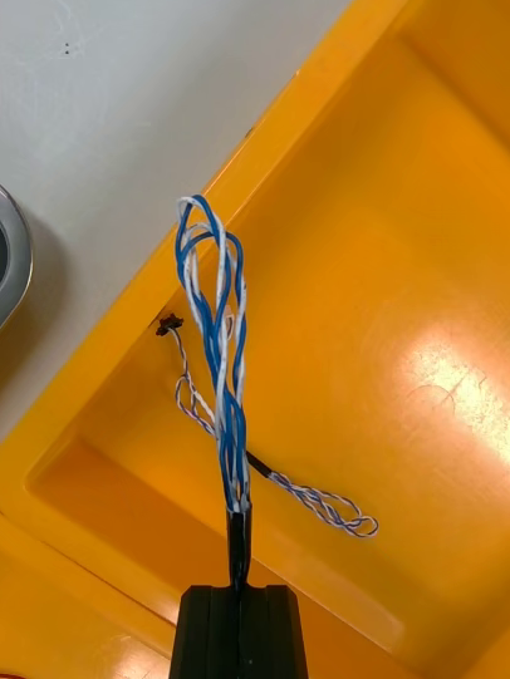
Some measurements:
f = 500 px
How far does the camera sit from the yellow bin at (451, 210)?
Around 27 centimetres.
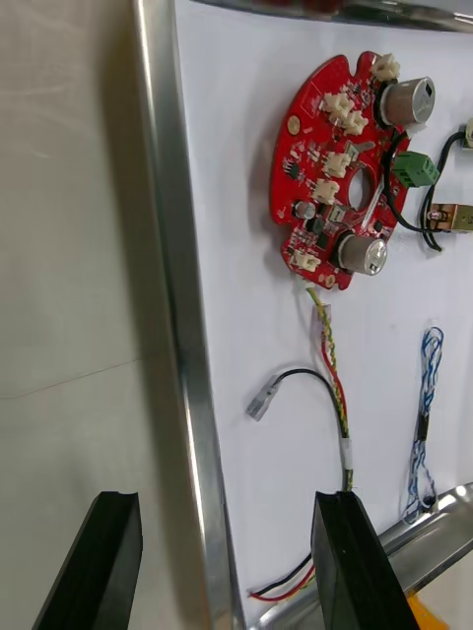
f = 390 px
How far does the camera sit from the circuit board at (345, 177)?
Around 18 centimetres.
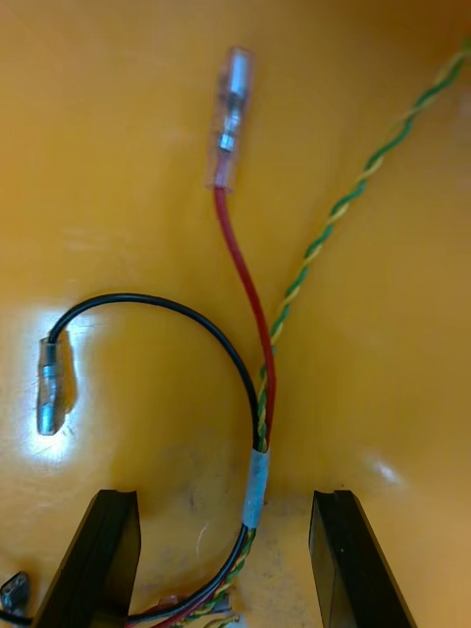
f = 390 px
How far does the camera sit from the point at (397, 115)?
Around 7 centimetres.
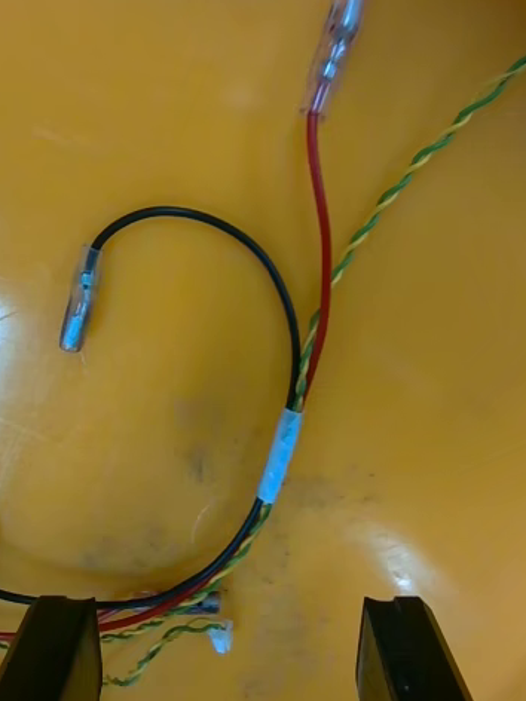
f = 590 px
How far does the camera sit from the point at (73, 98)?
Around 11 centimetres.
